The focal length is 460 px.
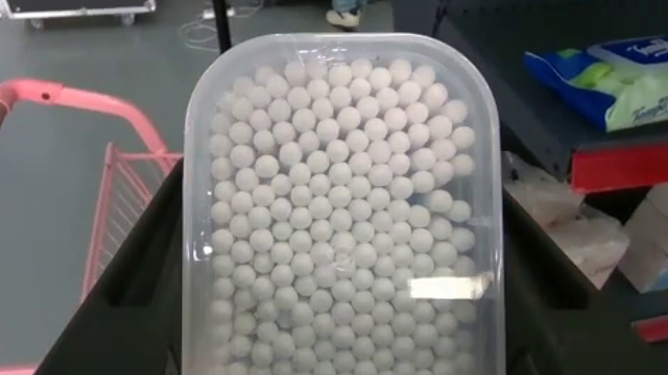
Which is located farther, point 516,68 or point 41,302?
point 41,302

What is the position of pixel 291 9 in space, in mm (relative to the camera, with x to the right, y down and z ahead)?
(-215, -917, 2391)

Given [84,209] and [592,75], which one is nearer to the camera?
[592,75]

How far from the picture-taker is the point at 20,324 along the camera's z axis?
1218 mm

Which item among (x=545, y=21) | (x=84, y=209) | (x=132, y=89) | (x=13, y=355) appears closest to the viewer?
(x=545, y=21)

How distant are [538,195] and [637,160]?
25.1 cm

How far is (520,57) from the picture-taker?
578 mm

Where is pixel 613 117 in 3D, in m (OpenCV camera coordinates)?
(0.259, -0.065, 0.456)

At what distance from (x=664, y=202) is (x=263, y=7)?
2052mm

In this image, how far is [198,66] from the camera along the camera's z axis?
6.724 feet

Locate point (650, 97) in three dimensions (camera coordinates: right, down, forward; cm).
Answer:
(29.3, -8.3, 45.8)

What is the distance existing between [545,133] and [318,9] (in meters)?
2.133

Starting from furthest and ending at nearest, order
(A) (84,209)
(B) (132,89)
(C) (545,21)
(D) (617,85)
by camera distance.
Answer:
(B) (132,89) → (A) (84,209) → (C) (545,21) → (D) (617,85)

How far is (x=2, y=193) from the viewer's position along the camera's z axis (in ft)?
4.831

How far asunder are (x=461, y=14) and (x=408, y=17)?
0.286 feet

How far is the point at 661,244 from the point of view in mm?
796

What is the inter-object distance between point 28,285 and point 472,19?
1348 millimetres

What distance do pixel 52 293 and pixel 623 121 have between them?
140.5 centimetres

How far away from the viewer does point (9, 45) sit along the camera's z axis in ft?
6.684

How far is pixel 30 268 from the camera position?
1322 mm

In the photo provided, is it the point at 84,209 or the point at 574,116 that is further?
the point at 84,209

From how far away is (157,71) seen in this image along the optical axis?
79.23 inches

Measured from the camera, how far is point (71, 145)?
5.386ft
